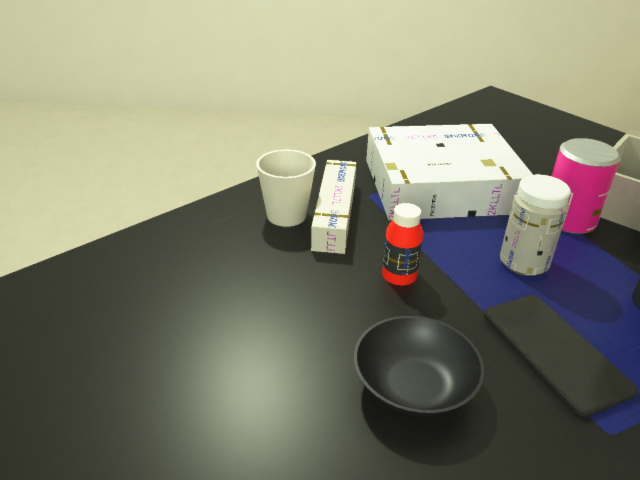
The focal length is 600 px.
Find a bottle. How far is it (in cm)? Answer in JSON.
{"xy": [403, 245], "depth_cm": 67.9}
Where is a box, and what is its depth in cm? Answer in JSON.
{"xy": [334, 207], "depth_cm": 77.7}
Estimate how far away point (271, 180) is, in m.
0.758
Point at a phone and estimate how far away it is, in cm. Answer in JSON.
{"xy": [561, 356], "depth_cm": 61.3}
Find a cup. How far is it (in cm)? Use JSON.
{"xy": [286, 191], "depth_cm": 76.6}
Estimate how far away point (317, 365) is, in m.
0.607
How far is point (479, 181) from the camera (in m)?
0.803
